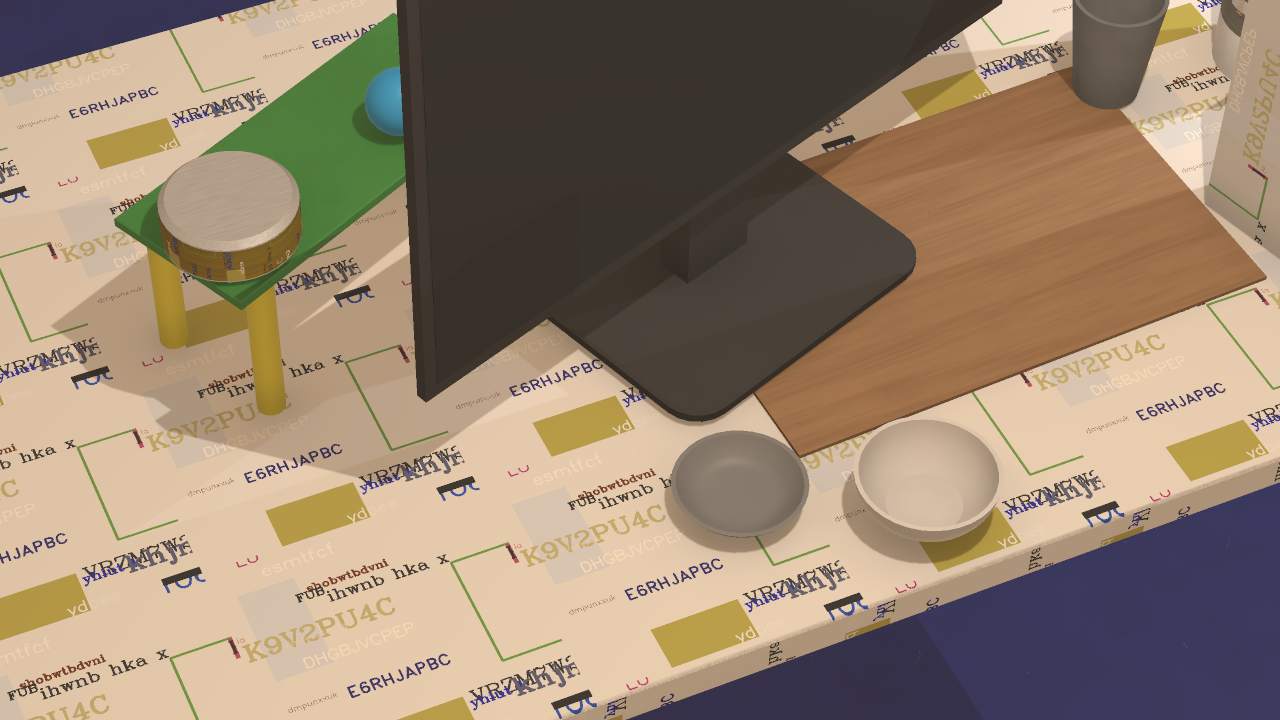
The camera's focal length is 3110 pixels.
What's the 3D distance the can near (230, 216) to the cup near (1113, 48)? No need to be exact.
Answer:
0.6 metres.
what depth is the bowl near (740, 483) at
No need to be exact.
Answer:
1.9 metres.
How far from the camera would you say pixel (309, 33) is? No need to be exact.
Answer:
2.2 metres.
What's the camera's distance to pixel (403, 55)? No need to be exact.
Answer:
1.7 metres.
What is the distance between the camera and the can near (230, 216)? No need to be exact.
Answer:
1.9 metres.
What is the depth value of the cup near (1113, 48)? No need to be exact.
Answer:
2.1 metres.
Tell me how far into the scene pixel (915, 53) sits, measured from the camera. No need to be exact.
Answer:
2.1 metres.
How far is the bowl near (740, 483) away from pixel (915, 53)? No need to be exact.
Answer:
0.3 metres.
